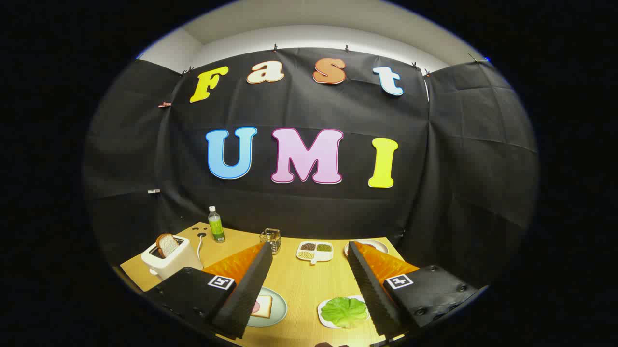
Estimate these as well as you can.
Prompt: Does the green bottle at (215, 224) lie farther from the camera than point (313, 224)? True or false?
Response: false

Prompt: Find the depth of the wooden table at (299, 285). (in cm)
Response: Estimated at 43.0 cm.

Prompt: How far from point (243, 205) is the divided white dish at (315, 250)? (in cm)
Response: Just about 48.6 cm.

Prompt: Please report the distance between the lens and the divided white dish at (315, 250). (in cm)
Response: It's 64.5 cm away.

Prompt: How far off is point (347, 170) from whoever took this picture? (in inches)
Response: About 31.5 in.

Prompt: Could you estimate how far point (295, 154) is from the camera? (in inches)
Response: 30.6 in or so.

